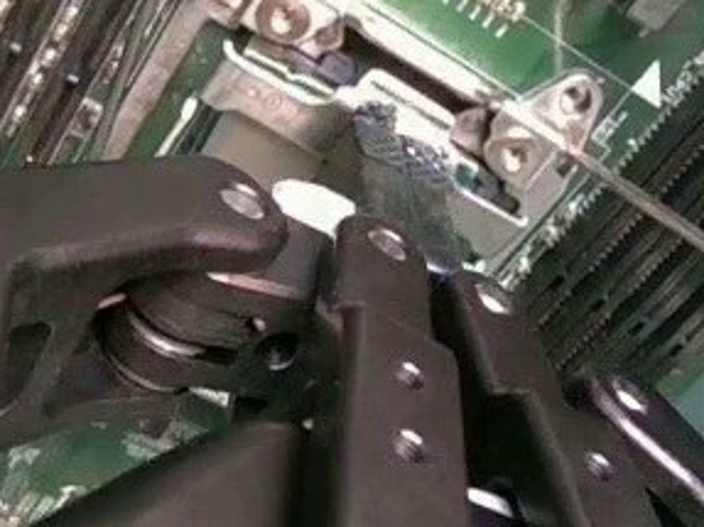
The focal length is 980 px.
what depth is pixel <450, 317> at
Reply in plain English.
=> Measured from the camera, pixel <450, 317> is 12.1 centimeters away.
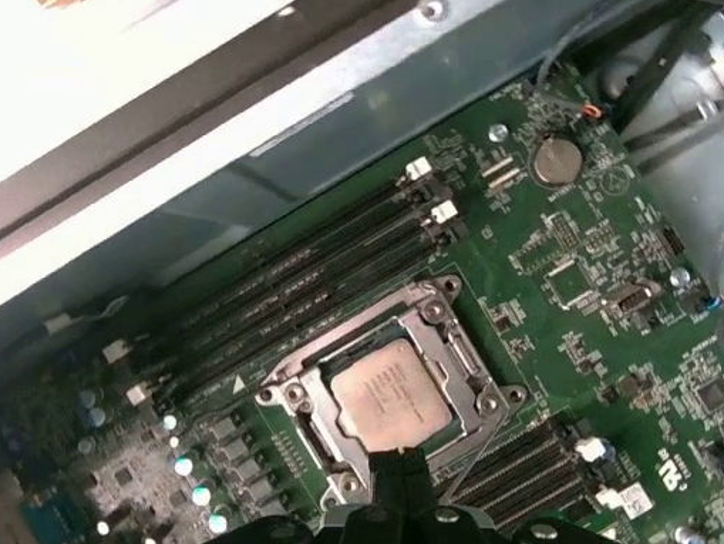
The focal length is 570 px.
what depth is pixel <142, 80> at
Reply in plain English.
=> Measured from the camera, pixel <142, 80> is 27.3 centimeters away.
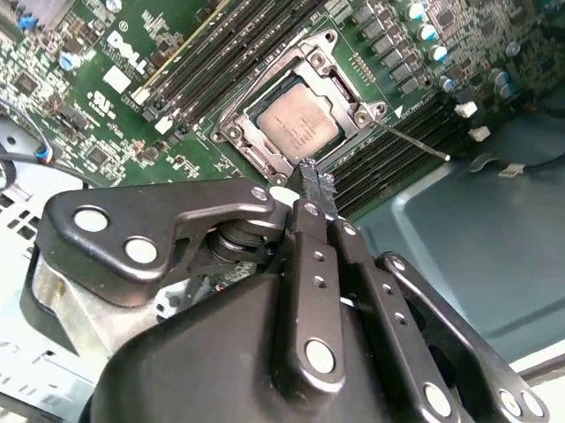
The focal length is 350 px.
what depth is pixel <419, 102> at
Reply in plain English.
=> Measured from the camera, pixel <419, 102> is 22.7 centimeters away.
